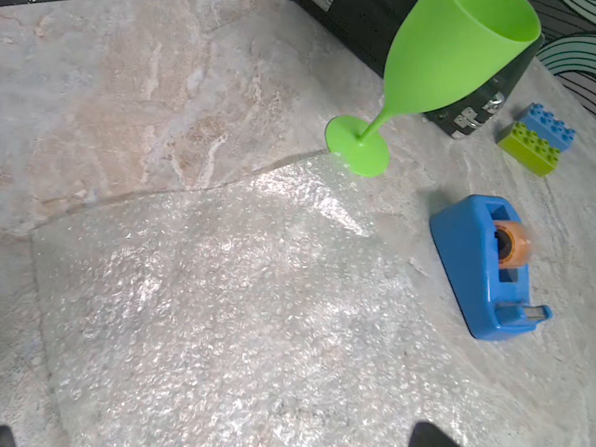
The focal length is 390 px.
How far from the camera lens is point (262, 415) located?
0.274 meters

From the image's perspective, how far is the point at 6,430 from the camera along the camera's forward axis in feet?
0.260

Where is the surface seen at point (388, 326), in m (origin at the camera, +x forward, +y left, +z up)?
(0.353, -0.070, -0.079)

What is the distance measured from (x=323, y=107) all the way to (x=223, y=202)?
17.2 centimetres

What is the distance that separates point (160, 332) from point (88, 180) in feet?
0.421

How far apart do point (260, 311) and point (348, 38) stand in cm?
35.2

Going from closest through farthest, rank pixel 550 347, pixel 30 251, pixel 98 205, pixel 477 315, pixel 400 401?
pixel 30 251 → pixel 98 205 → pixel 400 401 → pixel 477 315 → pixel 550 347

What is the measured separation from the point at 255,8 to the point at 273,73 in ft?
0.339

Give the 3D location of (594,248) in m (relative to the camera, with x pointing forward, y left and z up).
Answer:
(0.520, -0.320, -0.024)

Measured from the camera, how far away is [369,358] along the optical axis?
13.08 inches

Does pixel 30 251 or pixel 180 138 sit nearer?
pixel 30 251

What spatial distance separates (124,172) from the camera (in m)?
0.303

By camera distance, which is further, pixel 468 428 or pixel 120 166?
pixel 468 428

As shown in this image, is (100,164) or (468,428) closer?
(100,164)

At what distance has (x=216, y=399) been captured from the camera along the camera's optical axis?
10.39 inches

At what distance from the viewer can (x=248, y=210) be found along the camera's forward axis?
338 millimetres

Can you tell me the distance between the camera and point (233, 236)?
0.321 meters

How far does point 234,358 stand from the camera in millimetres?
281

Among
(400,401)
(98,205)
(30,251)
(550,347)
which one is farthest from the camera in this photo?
(550,347)

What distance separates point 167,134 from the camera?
0.337 meters

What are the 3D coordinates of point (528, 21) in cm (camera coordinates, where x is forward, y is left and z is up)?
(33.7, -16.9, 14.5)

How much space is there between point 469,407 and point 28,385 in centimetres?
33.0

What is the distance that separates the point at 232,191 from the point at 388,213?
157mm
